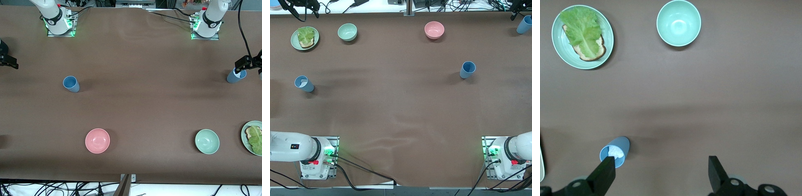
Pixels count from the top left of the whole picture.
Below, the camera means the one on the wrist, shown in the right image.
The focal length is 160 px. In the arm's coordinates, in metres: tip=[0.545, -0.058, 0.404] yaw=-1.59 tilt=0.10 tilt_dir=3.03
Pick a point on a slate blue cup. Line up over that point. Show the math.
Slate blue cup: at (615, 151)
Going straight down, the gripper lands at: (670, 96)
Gap right in the image ~ -0.191 m
Gap up in the image ~ -0.179 m
Image right, in the arm's axes = (cos(yaw), sin(yaw)) = (cos(-1.59), sin(-1.59)) = (-0.019, -1.000)
Image up, in the arm's axes = (-sin(yaw), cos(yaw)) = (1.000, -0.019)
Move = gap right * image right + gap up * image up = -0.191 * (-0.019, -1.000) + (-0.179) * (1.000, -0.019) = (-0.175, 0.194) m
Goal = tip + move = (0.545, -0.058) + (-0.175, 0.194) = (0.370, 0.136) m
Distance to move = sqrt((-0.175)**2 + 0.194**2) = 0.261 m
Lined up before moving (within 0.02 m)? 0.261 >= 0.02, so no
